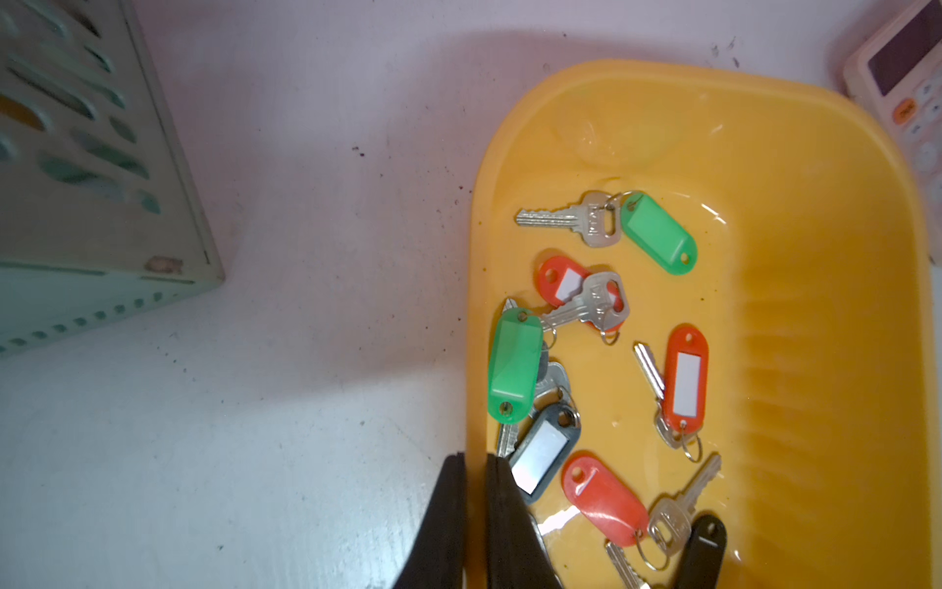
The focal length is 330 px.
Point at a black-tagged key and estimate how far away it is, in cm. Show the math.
Pixel: (701, 561)
Endpoints: (685, 549), (722, 559)
Size in the image = √((722 − 685)² + (559 − 549)²) = 38 px
Real size ≈ 2.0 cm
Distance from the camera = focal length × real size / size in the image = 330 × 2.0 / 38 = 17.4 cm
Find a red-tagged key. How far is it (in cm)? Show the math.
Pixel: (606, 501)
Endpoints: (567, 464), (639, 534)
Size in the image = √((639 − 567)² + (534 − 464)²) = 100 px
Real size ≈ 5.0 cm
Distance from the camera = focal length × real size / size in the image = 330 × 5.0 / 100 = 16.5 cm
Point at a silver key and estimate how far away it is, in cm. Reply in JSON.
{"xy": [584, 217], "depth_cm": 16.4}
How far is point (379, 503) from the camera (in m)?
0.147
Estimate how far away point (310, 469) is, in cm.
14.3
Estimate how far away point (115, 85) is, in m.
0.111
